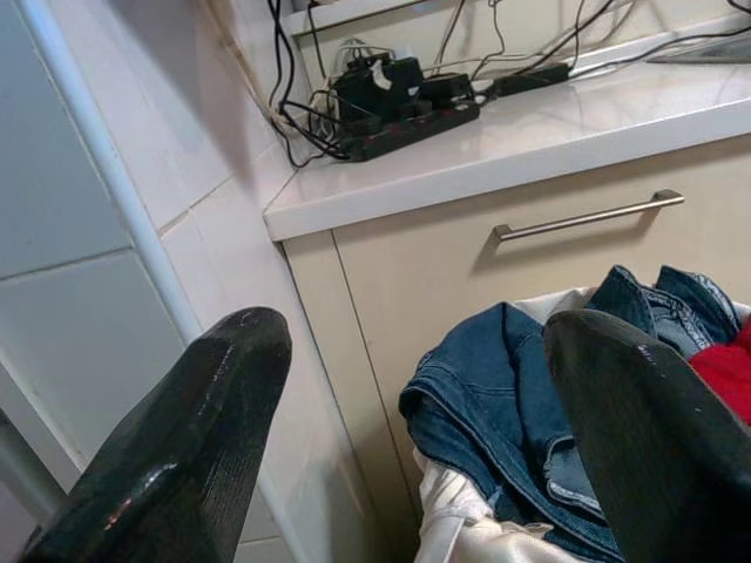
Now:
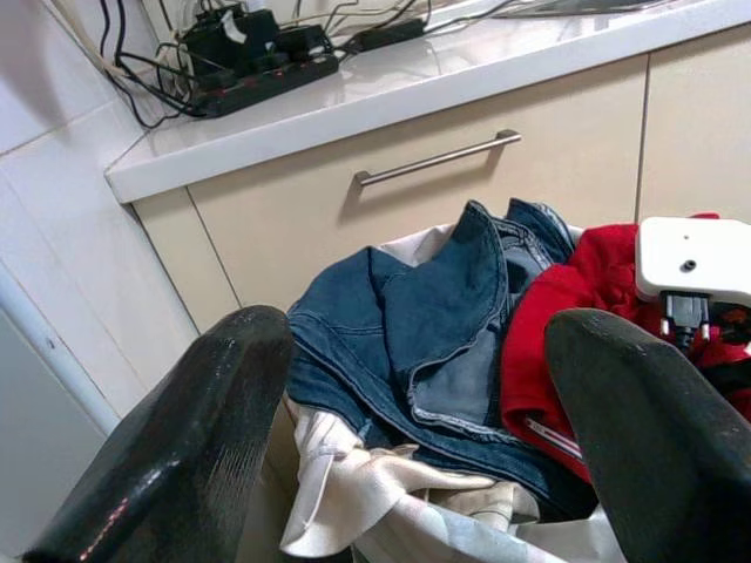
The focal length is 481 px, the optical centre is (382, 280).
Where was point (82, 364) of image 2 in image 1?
hidden
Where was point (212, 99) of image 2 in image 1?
[357, 143]
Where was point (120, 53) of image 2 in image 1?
[284, 102]
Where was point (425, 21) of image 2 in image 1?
[571, 66]
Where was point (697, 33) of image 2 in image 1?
out of view
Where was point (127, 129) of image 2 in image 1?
[281, 170]
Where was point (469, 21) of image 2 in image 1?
[619, 65]
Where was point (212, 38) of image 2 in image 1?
[361, 84]
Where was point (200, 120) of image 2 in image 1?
[343, 162]
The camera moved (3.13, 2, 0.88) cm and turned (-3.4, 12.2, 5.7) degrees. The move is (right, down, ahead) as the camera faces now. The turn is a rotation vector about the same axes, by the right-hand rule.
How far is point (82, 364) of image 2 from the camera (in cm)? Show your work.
Same point in image 1: hidden, so can't triangulate
Depth ≈ 32.7 cm
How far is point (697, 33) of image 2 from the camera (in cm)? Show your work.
Same point in image 1: out of view, so can't triangulate
Depth ≈ 56.4 cm
